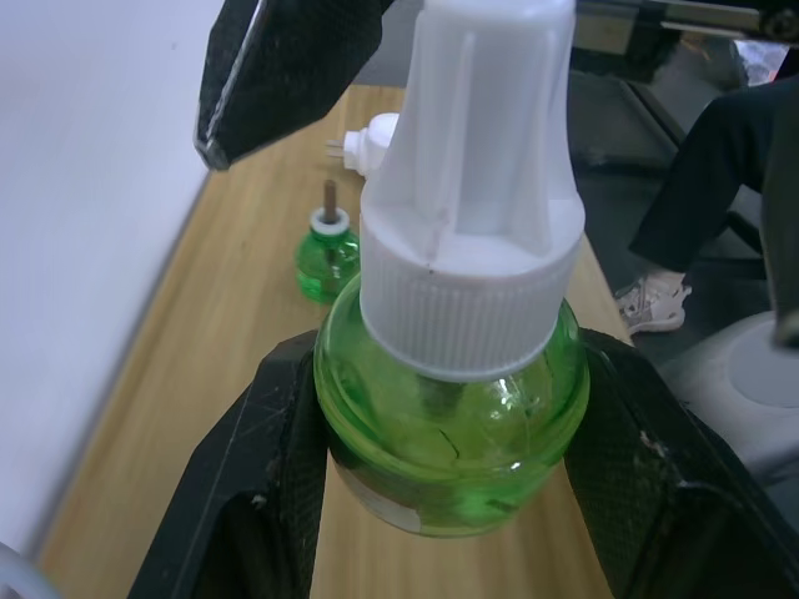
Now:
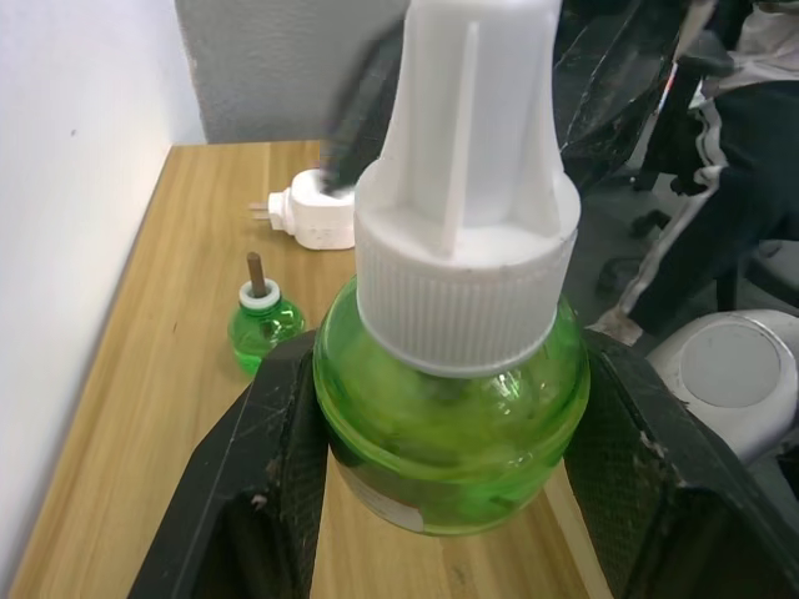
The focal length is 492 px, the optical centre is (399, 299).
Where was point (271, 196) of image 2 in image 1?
[348, 134]
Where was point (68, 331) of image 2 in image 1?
[150, 232]
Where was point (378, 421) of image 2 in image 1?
moved
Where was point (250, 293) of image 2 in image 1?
[321, 219]
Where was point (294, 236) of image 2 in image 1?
[364, 176]
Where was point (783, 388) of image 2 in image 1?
out of view
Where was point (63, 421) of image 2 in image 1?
[138, 312]
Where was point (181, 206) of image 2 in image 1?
hidden
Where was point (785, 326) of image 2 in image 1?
out of view
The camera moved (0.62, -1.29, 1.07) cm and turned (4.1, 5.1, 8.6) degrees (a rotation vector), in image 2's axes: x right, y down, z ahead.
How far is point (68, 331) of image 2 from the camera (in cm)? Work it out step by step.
Match in image 1: (150, 232)
Lens distortion: small
With the camera's turn undone = (150, 232) rotated by (-4.1, -5.1, -8.6) degrees = (89, 308)
Shift in y = 308 - 331 = -23 px
Pixels from centre = 308 - 299 = 9 px
Depth = (focal length * move down - pixels from centre * move ahead) / shift = (492 * (-1.29) - 9 * 1.07) / (-23) = (-634.68 - 9.63) / (-23) = -644.31 / (-23) = 28.0 cm
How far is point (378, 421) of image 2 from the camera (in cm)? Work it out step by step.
Match in image 1: it moved, so can't triangulate
Depth: about 6.5 cm
